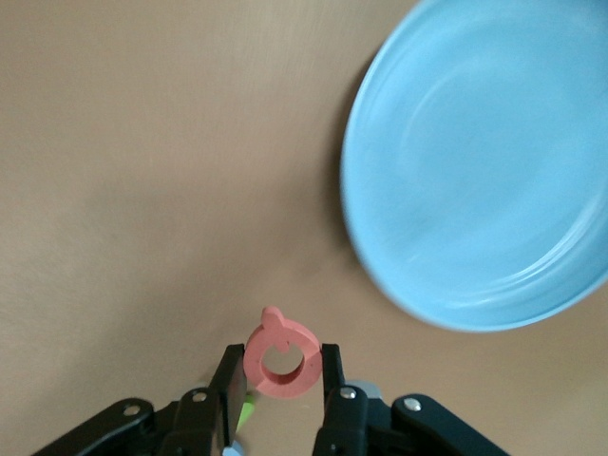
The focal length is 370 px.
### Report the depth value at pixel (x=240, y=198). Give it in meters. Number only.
0.206

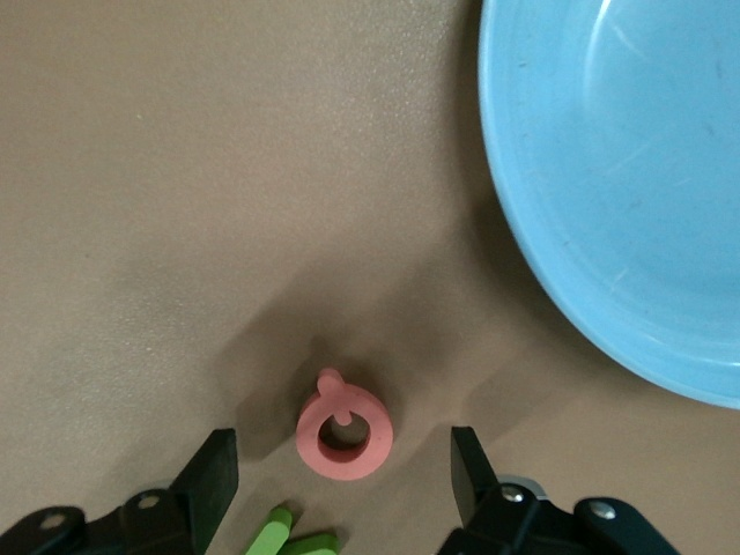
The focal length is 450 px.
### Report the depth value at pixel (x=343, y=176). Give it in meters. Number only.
0.142

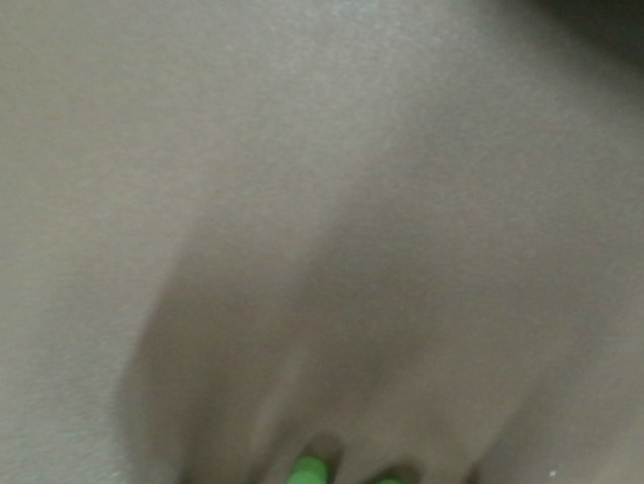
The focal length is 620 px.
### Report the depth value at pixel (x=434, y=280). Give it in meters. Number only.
0.141

